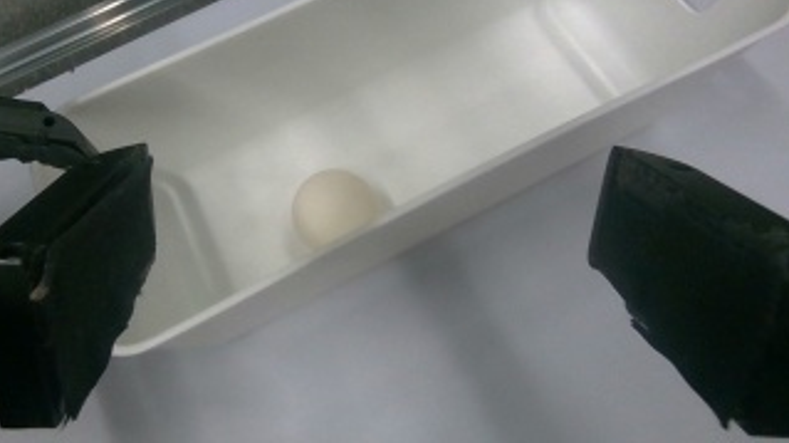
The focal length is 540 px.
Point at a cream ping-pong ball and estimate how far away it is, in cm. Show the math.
Pixel: (340, 204)
Endpoints: (292, 222), (370, 185)
Apparent size = √((370 - 292)² + (222 - 185)²) = 86 px
Physical size ≈ 4.1 cm
Depth = focal length × physical size / apparent size = 540 × 4.1 / 86 = 25.7 cm
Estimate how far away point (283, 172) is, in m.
0.290
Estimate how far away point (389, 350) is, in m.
0.250
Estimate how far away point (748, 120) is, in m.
0.269
